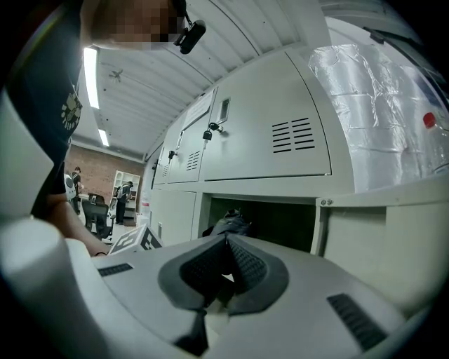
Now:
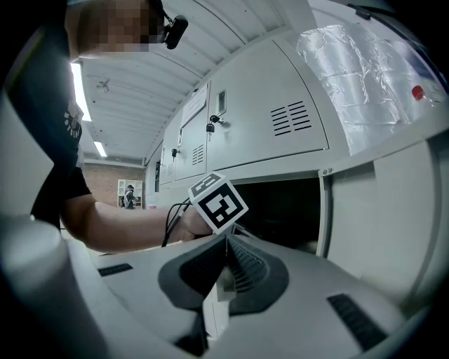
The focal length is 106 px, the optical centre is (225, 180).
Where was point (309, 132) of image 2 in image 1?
[311, 153]
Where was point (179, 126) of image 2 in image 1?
[180, 128]
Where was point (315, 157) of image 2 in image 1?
[314, 182]
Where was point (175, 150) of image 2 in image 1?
[172, 152]
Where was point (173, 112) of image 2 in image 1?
[180, 113]
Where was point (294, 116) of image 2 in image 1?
[296, 134]
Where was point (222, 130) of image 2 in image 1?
[220, 138]
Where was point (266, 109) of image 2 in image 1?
[268, 123]
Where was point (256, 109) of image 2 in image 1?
[258, 121]
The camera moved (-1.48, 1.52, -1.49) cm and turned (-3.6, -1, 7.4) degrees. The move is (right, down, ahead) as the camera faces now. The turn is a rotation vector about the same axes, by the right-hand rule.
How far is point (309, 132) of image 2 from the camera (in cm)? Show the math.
In image 1: (311, 153)
Lens distortion: too large to triangulate
Estimated depth ≈ 14.0 cm
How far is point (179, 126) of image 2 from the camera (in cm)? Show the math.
In image 1: (180, 128)
Lens distortion: too large to triangulate
Estimated depth ≈ 52.1 cm
